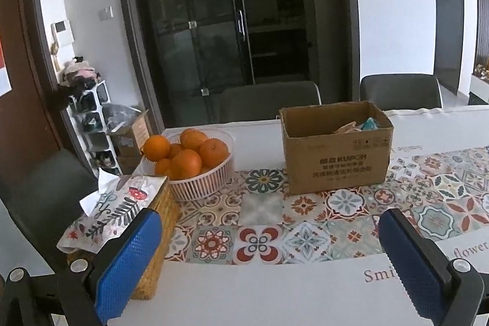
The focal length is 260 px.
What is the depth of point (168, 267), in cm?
43.6
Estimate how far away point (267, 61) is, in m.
1.971
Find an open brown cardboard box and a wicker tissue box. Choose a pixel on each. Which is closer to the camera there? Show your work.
Open brown cardboard box: at (337, 147), depth ≈ 52.7 cm
Wicker tissue box: at (115, 209), depth ≈ 37.4 cm
Compare the depths: 37.4 < 52.7
Answer: wicker tissue box
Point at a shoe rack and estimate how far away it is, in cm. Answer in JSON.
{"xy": [91, 118], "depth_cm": 166.2}
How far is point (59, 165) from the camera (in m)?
0.702
